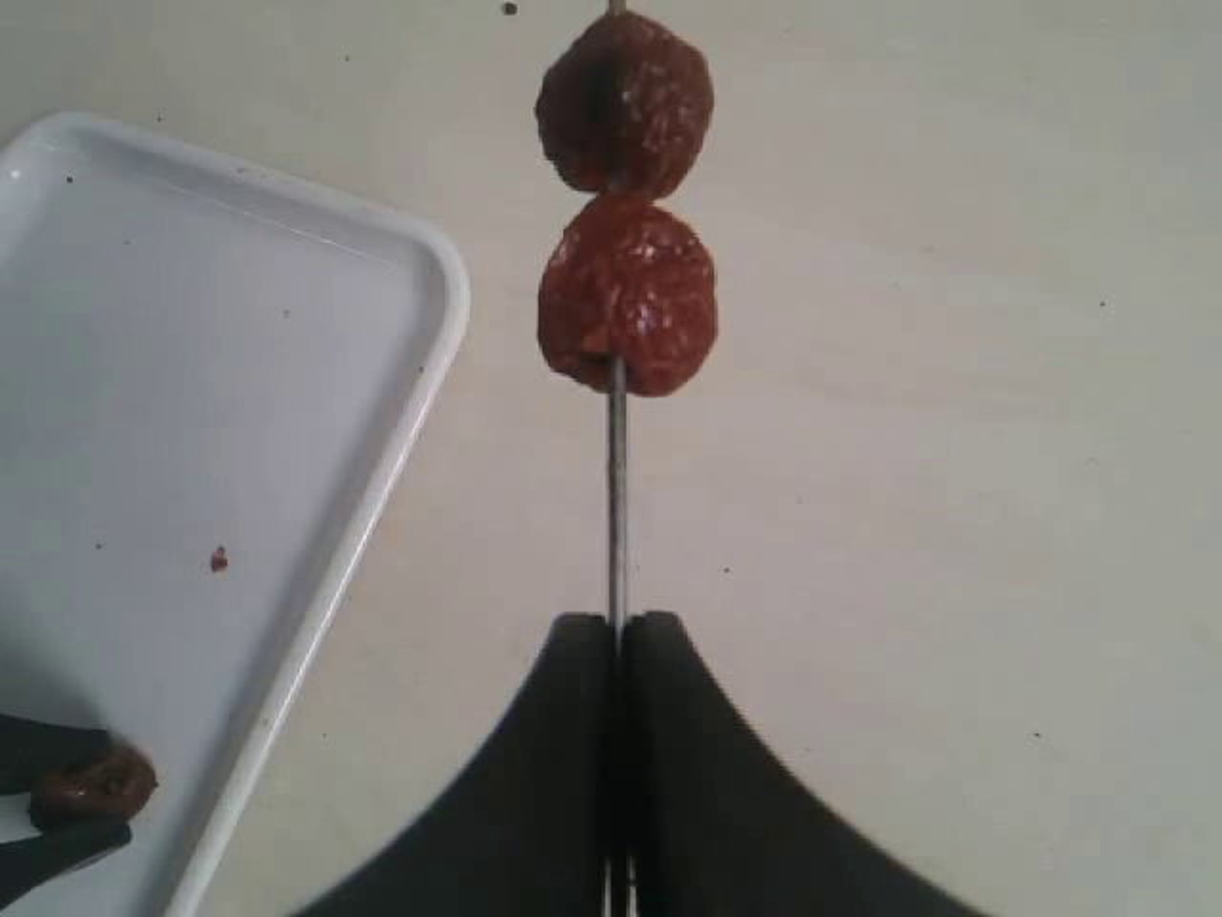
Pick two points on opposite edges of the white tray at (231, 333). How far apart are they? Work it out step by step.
Real size ≈ 19.8 cm
Edges: (233, 159), (233, 826)
Size in the image = 826 - 159 = 667 px
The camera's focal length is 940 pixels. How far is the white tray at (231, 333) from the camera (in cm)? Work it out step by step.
Distance = focal length × real size / size in the image = 940 × 19.8 / 667 = 27.9 cm
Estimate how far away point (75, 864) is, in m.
0.237
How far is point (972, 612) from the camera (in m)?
0.220
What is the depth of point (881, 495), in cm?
23.3
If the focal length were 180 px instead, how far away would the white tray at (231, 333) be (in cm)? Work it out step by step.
Distance = focal length × real size / size in the image = 180 × 19.8 / 667 = 5.3 cm
